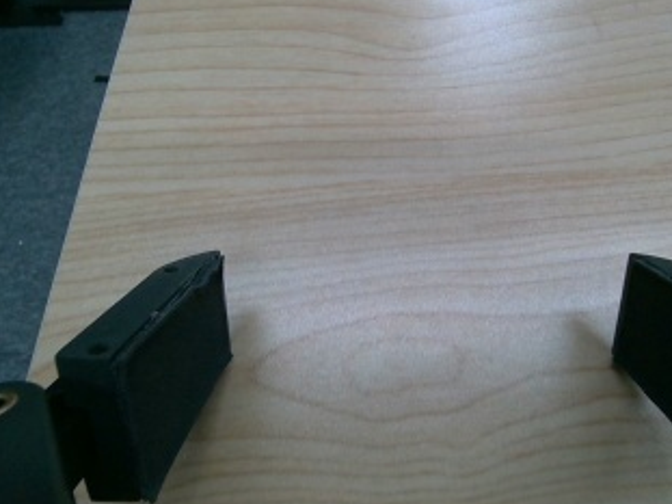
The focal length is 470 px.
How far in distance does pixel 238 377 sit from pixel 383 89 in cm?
8.7

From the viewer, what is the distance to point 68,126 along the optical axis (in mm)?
1137

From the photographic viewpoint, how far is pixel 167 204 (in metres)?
0.122

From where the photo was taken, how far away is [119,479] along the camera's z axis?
66 millimetres

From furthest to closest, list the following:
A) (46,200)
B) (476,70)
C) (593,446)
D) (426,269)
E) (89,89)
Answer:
(89,89)
(46,200)
(476,70)
(426,269)
(593,446)

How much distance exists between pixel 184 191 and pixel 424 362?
0.073 metres

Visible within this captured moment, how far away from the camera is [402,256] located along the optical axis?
0.361 ft

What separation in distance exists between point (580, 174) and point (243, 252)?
3.45 inches

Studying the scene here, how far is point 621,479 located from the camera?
0.278 feet

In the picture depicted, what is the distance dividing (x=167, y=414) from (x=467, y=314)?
0.207 feet

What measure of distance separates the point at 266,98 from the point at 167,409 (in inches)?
3.67

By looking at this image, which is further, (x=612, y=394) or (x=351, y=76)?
(x=351, y=76)

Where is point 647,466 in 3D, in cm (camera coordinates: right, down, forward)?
(6.1, 4.2, 8.5)

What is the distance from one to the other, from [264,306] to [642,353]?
0.076 meters

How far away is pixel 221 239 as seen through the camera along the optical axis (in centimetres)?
11.6

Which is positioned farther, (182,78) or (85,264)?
(182,78)

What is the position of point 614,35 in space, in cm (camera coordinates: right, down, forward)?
(8.7, -6.8, 13.8)

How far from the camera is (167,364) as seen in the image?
71 millimetres

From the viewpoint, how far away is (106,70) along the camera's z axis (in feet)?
3.978

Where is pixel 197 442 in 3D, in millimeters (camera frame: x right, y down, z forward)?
(-27, 38, 96)

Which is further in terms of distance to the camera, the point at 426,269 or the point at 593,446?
the point at 426,269

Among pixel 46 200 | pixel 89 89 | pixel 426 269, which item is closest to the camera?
pixel 426 269

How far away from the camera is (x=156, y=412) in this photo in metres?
0.069
